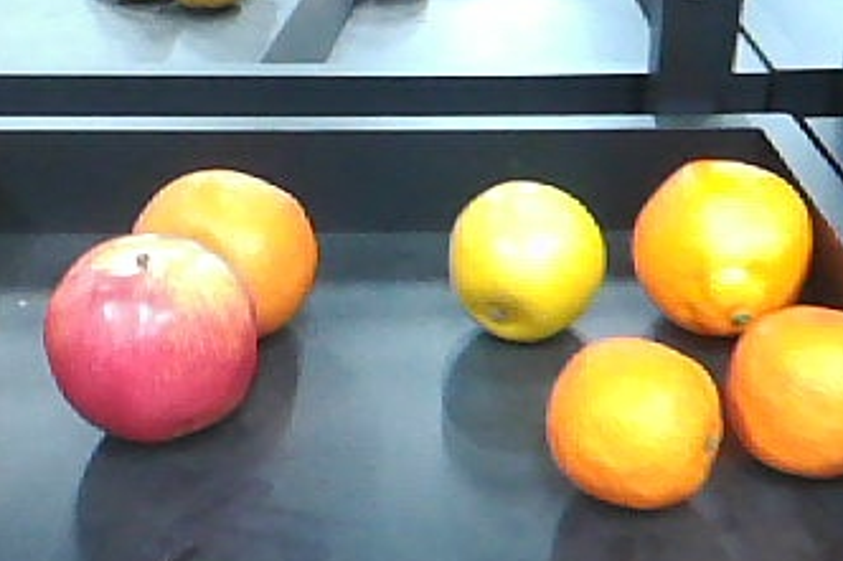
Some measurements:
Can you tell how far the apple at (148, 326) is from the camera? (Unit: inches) roughly 21.0 inches
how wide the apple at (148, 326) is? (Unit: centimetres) roughly 9.1 centimetres
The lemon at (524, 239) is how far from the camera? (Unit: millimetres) roughly 621 millimetres
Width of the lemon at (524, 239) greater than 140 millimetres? no
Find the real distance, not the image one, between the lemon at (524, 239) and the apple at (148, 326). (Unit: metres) roughly 0.191 metres
